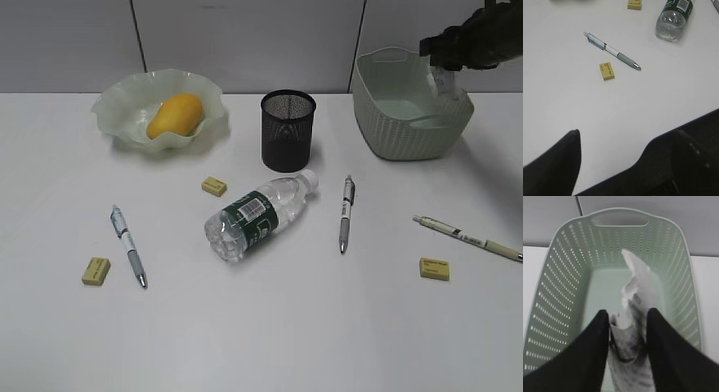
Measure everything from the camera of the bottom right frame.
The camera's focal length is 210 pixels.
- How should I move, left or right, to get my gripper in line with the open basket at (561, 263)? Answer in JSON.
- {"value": "left"}
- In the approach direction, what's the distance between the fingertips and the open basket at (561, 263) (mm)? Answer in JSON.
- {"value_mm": 133}
